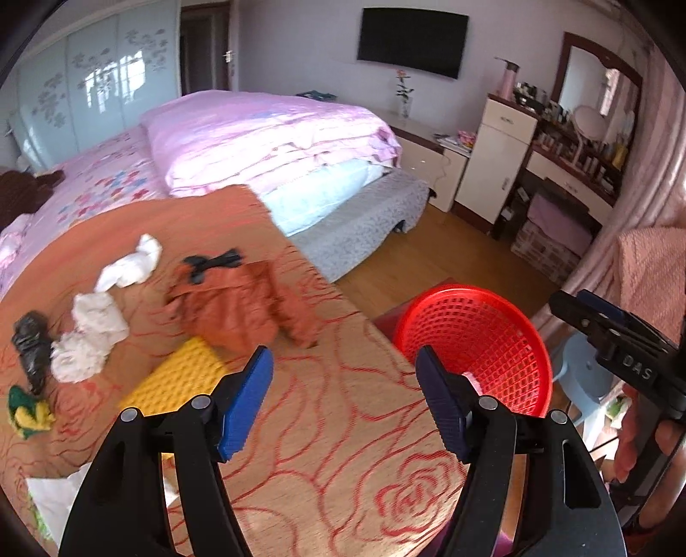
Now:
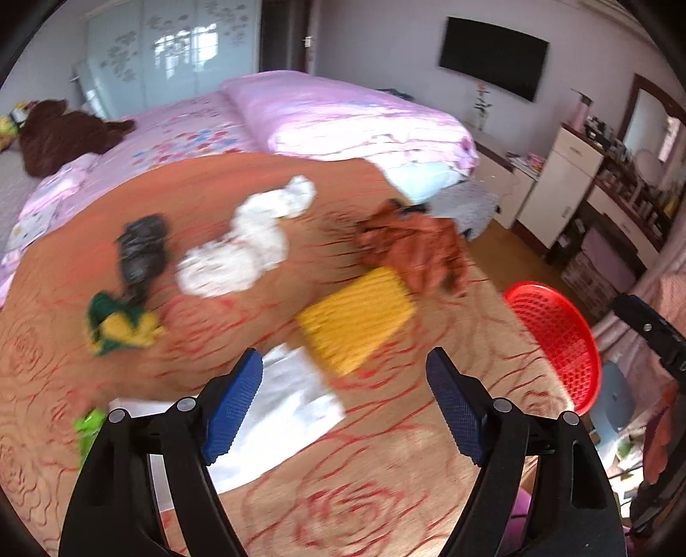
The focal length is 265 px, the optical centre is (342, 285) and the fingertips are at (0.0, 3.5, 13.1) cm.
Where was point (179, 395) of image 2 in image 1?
[73, 470]
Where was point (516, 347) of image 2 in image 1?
[394, 400]
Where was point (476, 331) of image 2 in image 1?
[329, 390]
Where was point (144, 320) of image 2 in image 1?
[37, 411]
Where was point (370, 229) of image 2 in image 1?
[173, 298]
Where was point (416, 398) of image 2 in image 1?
[242, 481]
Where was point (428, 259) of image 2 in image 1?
[241, 319]
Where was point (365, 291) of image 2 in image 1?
[173, 371]
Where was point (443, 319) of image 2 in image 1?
[284, 382]
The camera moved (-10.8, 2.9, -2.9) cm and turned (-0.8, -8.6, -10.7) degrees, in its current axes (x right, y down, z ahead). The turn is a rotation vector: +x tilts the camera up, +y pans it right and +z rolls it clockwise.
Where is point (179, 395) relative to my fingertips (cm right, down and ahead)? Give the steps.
Match in image 1: (73, 470)
Lens distortion: too large to triangulate
Depth by eye ~ 13.6 cm
Right of the camera ~ -10.5 cm
Down from the camera ~ 7.1 cm
Offset = (right, down, depth) - fingertips = (-10.5, 7.1, 13.6) - (0.0, 3.5, 13.1) = (-10.5, 3.6, 0.5) cm
Would closing now pinch that exact spot? no
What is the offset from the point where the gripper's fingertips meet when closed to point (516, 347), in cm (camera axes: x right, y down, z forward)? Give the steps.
Match in image 1: (394, 400)
Lens distortion: too large to triangulate
Depth by eye ~ 19.0 cm
Right of the camera ~ 15.1 cm
Down from the camera ~ 5.4 cm
Offset = (right, down, depth) - fingertips = (15.1, 5.4, 19.0) - (0.0, 3.5, 13.1) = (15.1, 1.9, 5.9) cm
Would closing now pinch that exact spot? no
